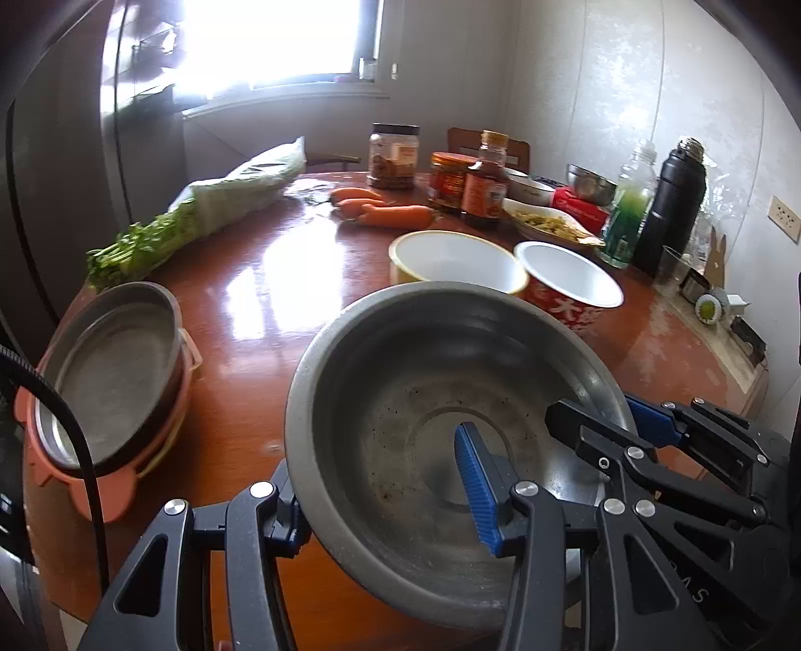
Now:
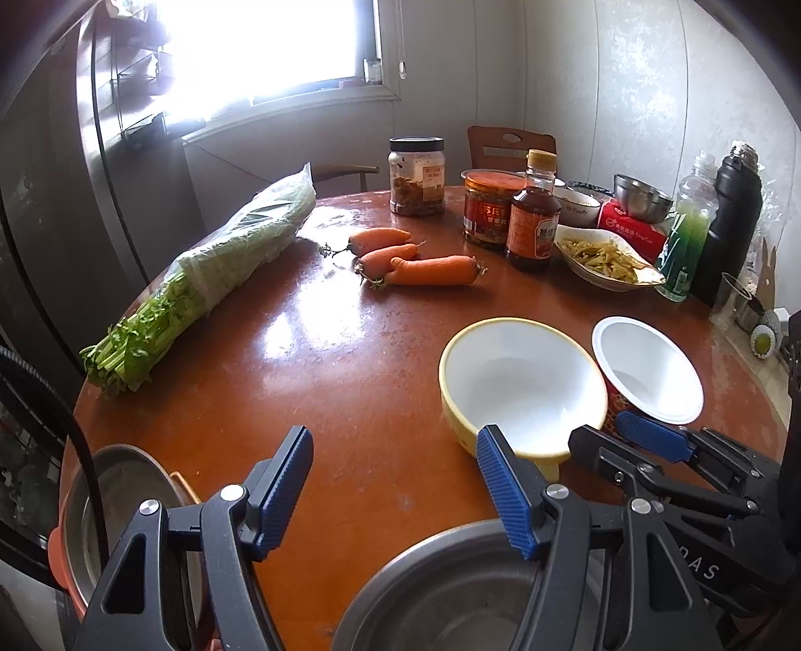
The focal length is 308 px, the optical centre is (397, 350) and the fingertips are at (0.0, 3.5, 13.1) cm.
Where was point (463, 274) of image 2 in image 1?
[421, 218]
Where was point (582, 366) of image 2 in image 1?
[508, 265]
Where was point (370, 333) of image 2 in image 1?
[340, 251]
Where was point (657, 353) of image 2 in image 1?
[582, 271]
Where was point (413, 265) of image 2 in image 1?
[381, 210]
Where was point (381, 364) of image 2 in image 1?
[347, 267]
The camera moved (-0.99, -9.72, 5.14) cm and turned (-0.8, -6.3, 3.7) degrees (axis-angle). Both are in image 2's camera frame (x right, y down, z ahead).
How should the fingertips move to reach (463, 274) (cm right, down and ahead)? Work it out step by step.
Match in image 1: (421, 218)
Lens distortion: too large to triangulate
Depth ≈ 31.1 cm
Right of the camera ≈ 6.9 cm
Down from the camera ≈ -8.0 cm
Offset = (right, down, depth) - fingertips = (6.9, -8.0, 31.1) - (0.0, 3.5, 13.1) = (6.9, -11.5, 18.0) cm
Would the fingertips close on that exact spot? no
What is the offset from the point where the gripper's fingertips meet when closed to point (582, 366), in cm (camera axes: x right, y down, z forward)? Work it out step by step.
Match in image 1: (508, 265)
Lens distortion: too large to triangulate
Depth ≈ 18.6 cm
Right of the camera ≈ 12.9 cm
Down from the camera ≈ 1.1 cm
Offset = (right, down, depth) - fingertips = (12.9, 1.1, 18.6) - (0.0, 3.5, 13.1) = (12.9, -2.4, 5.5) cm
Would the fingertips close on that exact spot? no
